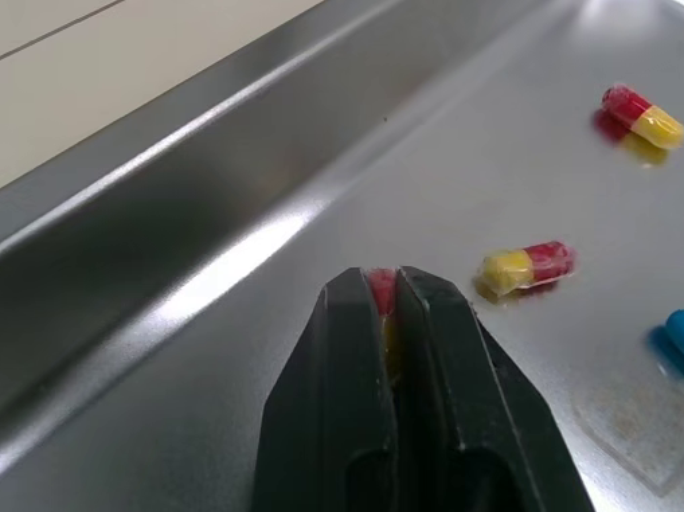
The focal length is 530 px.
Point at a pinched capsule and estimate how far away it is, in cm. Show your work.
Location: (633, 109)
Edge pixels: (605, 93), (682, 142)
Apparent size = √((682 - 605)² + (142 - 93)²) = 91 px
Actual size ≈ 2.2 cm
Depth = focal length × actual size / apparent size = 530 × 2.2 / 91 = 12.8 cm
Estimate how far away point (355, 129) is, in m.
0.12
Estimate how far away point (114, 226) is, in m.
0.09
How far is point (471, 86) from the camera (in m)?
0.14
